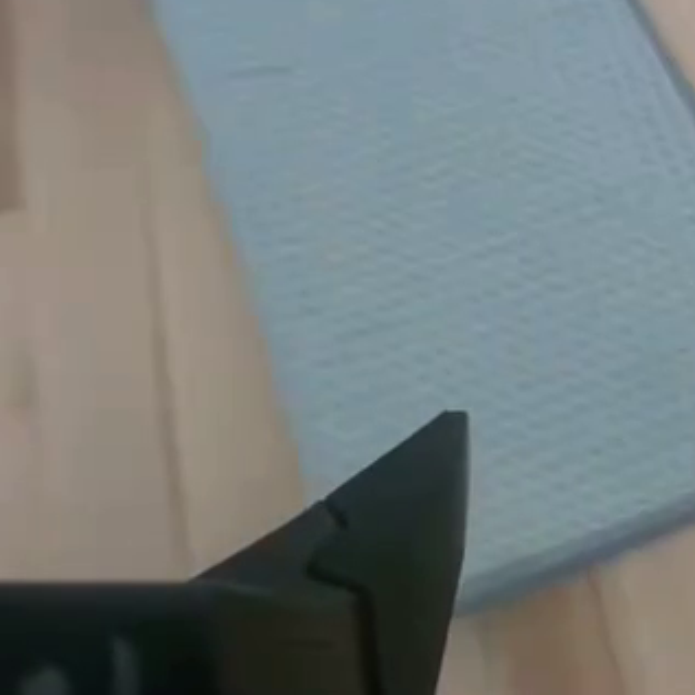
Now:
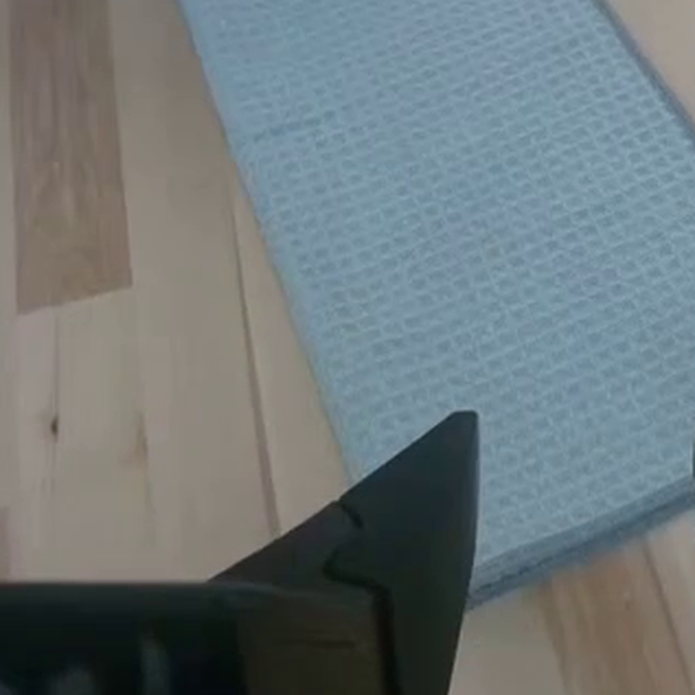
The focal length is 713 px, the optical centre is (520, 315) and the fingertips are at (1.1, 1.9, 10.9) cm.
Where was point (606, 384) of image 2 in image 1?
[589, 395]
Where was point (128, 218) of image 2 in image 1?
[27, 138]
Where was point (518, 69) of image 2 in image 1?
[514, 31]
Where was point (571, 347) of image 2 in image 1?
[554, 351]
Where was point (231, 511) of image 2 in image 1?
[126, 477]
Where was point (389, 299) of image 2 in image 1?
[355, 282]
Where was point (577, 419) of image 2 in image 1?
[555, 431]
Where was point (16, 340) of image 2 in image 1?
out of view
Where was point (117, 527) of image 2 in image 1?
out of view
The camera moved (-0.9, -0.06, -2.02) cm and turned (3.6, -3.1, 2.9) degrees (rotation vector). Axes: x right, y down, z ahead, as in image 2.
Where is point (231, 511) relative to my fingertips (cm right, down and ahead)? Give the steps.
In image 1: (126, 477)
Lens distortion: small
Without the rotation = (126, 477) rotated by (-3.6, 3.1, -2.9) degrees = (178, 538)
Shift in x = 178 - 231 = -53 px
Pixels from centre = 178 - 520 = -342 px
Depth = (focal length × move right - pixels from centre × move ahead) / shift = (713 × (-0.9) - (-342) × (-2.02)) / (-53) = (-641.7 - 690.84) / (-53) = -1332.54 / (-53) = 25.1 cm
Right of the camera ≈ -10.3 cm
Down from the camera ≈ 7.0 cm
Offset = (right, down, depth) - fingertips = (-10.3, 7.0, 25.1) - (1.1, 1.9, 10.9) = (-11.4, 5.1, 14.2) cm
Between the fingers? no
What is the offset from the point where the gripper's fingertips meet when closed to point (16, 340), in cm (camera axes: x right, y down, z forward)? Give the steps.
In image 1: out of view, so can't triangulate
Depth by eye ≈ 27.4 cm
Right of the camera ≈ -19.7 cm
Down from the camera ≈ 1.0 cm
Offset = (right, down, depth) - fingertips = (-19.7, 1.0, 27.4) - (1.1, 1.9, 10.9) = (-20.8, -0.9, 16.5) cm
Between the fingers? no
